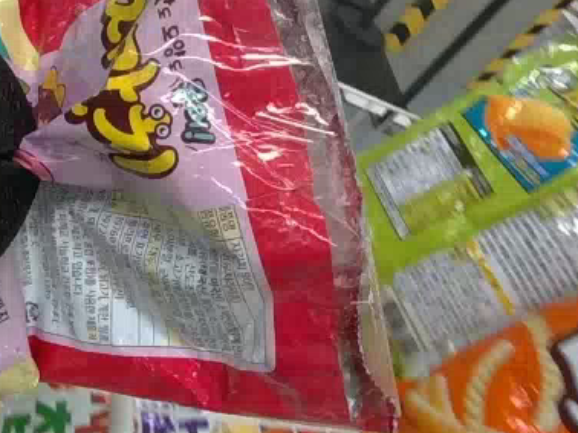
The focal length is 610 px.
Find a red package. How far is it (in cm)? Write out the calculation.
Location: (198, 274)
Endpoints: (24, 161), (339, 108)
Size in the image = sqrt((339 - 24)^2 + (161 - 108)^2) = 319 px
Real size: about 8.7 cm
Depth = focal length * real size / size in the image = 610 * 8.7 / 319 = 16.6 cm
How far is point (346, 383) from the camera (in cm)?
15.9
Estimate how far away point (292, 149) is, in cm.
15.3
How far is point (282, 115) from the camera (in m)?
0.15
